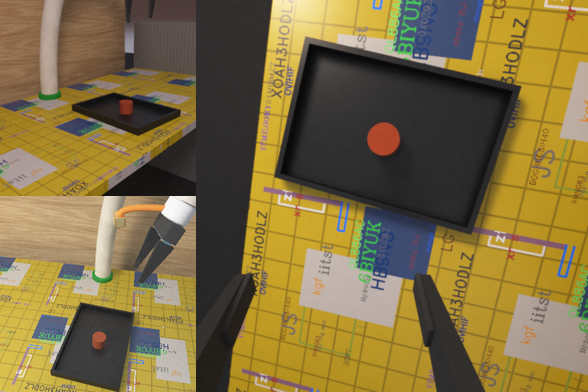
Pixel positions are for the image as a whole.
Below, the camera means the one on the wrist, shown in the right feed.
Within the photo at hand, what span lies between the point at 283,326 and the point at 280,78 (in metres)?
0.402

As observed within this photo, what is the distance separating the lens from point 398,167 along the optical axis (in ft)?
1.335

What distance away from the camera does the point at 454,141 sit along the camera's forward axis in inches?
15.75

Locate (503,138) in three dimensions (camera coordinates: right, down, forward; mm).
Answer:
(145, -76, 378)

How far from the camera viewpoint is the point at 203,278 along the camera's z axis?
1.095 m

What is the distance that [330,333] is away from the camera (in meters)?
0.444

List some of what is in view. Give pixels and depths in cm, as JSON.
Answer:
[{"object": "tray", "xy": [426, 117], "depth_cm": 39.8}, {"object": "cylinder", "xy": [383, 139], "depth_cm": 36.8}]

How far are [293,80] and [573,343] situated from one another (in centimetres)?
56.8

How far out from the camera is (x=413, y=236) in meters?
0.420

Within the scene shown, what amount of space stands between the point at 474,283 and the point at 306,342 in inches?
11.45

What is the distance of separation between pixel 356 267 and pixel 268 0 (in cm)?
106.5

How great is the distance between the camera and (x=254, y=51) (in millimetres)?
986

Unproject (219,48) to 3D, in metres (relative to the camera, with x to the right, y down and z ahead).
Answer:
(-0.664, -0.567, 0.990)

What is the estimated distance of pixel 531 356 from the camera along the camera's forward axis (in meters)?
0.433

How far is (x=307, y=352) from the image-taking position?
450 millimetres
